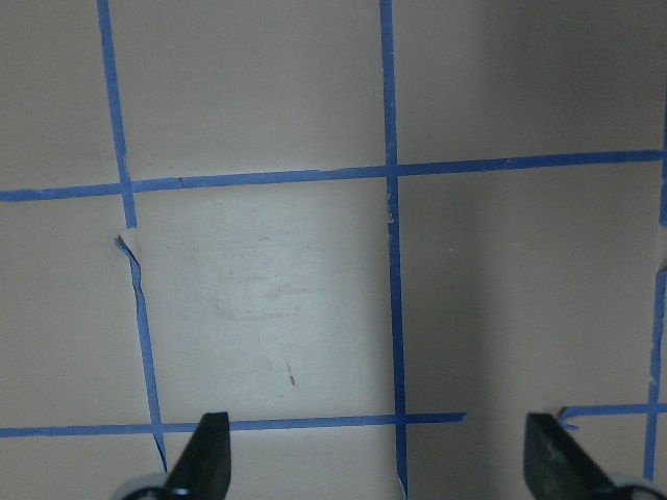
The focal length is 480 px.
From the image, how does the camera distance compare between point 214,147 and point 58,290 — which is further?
point 58,290

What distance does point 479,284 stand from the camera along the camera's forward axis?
448mm

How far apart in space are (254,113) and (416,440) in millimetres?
347

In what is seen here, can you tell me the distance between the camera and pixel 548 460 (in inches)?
5.05

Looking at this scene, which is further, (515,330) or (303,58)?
(515,330)

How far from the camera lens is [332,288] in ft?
1.487

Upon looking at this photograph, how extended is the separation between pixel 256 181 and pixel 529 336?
0.293 m

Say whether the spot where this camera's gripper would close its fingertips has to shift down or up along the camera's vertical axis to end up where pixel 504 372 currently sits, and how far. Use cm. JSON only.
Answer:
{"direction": "down", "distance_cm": 5.8}

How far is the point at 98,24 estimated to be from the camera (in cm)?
41.7

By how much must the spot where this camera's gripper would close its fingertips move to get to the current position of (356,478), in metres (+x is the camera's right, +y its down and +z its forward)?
(0.008, 0.171, 0.327)

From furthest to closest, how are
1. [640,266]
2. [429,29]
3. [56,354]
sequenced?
[56,354] > [640,266] > [429,29]

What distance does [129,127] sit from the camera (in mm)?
432

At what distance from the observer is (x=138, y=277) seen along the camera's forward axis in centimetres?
45.7

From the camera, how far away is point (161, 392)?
18.77 inches

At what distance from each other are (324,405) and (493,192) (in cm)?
25.8

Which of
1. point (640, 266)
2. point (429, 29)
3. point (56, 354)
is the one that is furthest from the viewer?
point (56, 354)

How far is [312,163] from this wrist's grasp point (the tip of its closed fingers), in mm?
307

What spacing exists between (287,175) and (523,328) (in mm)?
262

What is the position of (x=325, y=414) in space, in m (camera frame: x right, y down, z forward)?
(-0.011, 0.160, 0.476)

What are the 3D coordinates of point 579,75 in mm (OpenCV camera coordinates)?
(208, -151, 413)

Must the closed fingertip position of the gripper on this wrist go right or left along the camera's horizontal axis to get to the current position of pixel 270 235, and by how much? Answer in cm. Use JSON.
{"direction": "left", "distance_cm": 7.3}

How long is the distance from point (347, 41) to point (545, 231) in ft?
0.798

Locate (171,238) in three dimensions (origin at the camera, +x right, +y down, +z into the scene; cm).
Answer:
(-15.3, -1.3, 44.9)

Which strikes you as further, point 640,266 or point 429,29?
point 640,266

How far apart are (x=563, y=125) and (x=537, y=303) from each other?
0.529 feet

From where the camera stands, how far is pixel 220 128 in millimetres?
430

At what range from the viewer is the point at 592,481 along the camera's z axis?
0.109 m
